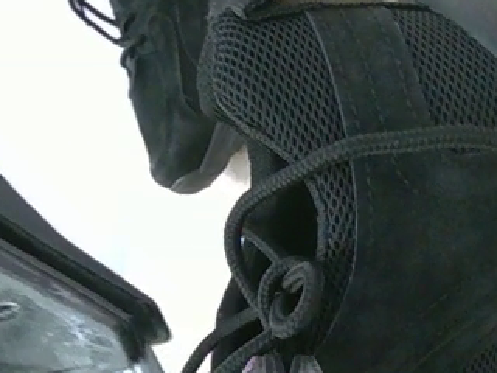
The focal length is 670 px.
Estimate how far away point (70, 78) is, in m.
0.733
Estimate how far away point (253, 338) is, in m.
0.166
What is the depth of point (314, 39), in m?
0.144
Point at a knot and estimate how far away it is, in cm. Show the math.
Pixel: (288, 303)
Edges: (290, 258), (290, 338)
Size in the image = 338 − 258 = 80 px
Real size ≈ 1.9 cm
Distance from the camera = focal length × real size ÷ size in the image = 670 × 1.9 ÷ 80 = 15.9 cm
